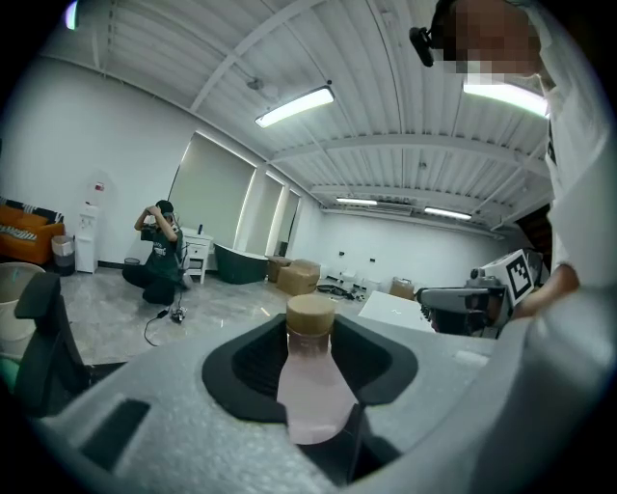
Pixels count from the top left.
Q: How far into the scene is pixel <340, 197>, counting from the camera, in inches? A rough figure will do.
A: That's 168 inches.
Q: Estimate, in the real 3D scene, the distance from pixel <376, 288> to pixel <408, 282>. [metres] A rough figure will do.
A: Around 1.00 metres, point to point.
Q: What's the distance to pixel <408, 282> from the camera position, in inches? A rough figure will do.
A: Maybe 151 inches.
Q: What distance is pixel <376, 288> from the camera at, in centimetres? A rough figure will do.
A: About 413 centimetres from the camera.
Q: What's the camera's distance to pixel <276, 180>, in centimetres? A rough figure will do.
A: Somewhere near 378 centimetres.
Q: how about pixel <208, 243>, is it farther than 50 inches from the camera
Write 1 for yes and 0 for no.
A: 1
